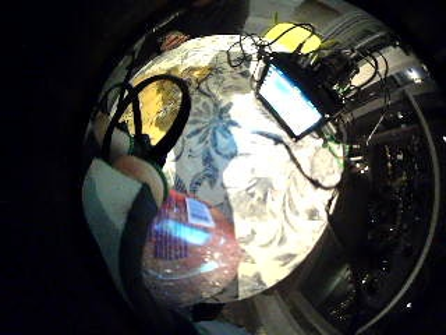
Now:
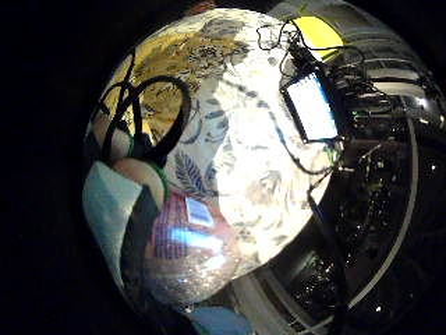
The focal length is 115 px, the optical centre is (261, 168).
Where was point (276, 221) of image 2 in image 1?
[276, 236]
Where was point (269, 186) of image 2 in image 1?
[259, 195]
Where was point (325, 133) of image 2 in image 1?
[309, 120]
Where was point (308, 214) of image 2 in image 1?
[321, 226]
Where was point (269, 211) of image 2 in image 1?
[264, 224]
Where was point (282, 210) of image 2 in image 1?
[281, 222]
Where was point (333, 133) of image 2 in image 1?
[316, 116]
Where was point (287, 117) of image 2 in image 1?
[268, 119]
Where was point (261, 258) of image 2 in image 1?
[265, 281]
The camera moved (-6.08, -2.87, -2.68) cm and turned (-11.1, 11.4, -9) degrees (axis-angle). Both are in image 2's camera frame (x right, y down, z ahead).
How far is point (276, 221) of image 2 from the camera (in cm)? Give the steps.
Match in image 1: (276, 236)
Lens distortion: too large to triangulate
Depth ≈ 23.5 cm
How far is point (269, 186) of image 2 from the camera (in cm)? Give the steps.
Match in image 1: (259, 195)
Lens distortion: small
Corrected for the turn = (259, 195) rotated by (11.1, -11.4, 9) degrees = (234, 170)
Disparity in x = 234 - 269 = -35 px
Pixels from centre = 234 - 261 = -27 px
Depth = (focal length × move right - pixels from centre × move ahead) / disparity = (115 × (-6.08) - (-27) × (-2.68)) / (-35) = (-699.2 - 72.36) / (-35) = -771.56 / (-35) = 22.0 cm
